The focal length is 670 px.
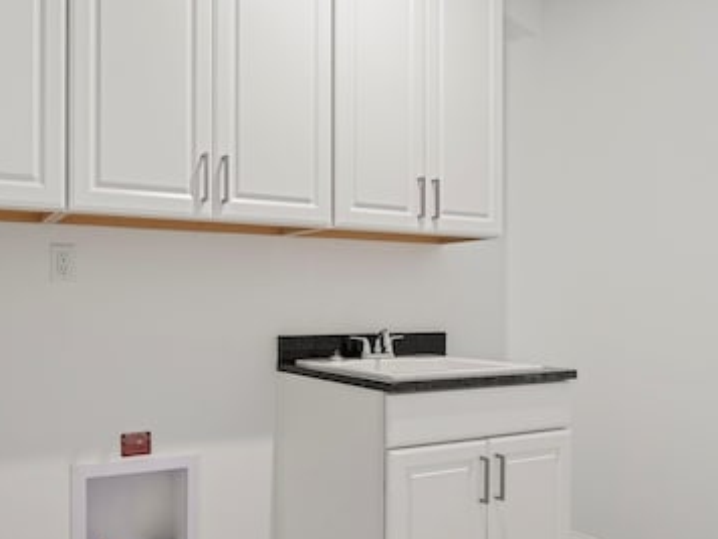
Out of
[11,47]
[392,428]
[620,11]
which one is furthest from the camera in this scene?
[620,11]

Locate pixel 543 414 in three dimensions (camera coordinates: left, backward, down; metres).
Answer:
(-0.59, -2.32, 0.48)

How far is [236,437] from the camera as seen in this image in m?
2.37

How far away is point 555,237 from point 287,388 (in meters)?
1.56

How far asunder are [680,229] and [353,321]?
1.30 metres

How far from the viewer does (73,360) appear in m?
2.03

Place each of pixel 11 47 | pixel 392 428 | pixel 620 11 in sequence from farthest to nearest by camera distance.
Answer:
pixel 620 11, pixel 392 428, pixel 11 47

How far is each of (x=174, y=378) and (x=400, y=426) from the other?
796 mm

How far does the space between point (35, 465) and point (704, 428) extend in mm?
2408

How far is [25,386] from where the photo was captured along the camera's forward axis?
6.38ft

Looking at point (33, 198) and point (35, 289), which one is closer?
point (33, 198)

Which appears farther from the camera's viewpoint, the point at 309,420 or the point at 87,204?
the point at 309,420

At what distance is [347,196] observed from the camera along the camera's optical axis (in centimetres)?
225

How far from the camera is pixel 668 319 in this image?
286 cm

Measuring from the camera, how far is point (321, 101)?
2.20m

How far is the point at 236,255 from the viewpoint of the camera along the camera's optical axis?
240 centimetres

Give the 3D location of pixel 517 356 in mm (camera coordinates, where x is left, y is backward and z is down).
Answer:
(-719, -3288, 410)

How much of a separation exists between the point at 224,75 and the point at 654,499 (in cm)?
234

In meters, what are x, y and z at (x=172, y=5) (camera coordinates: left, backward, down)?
(0.54, -1.91, -0.76)

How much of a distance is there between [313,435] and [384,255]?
0.85m

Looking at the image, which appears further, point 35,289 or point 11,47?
point 35,289

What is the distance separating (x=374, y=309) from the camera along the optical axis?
108 inches

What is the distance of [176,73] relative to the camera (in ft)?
6.28
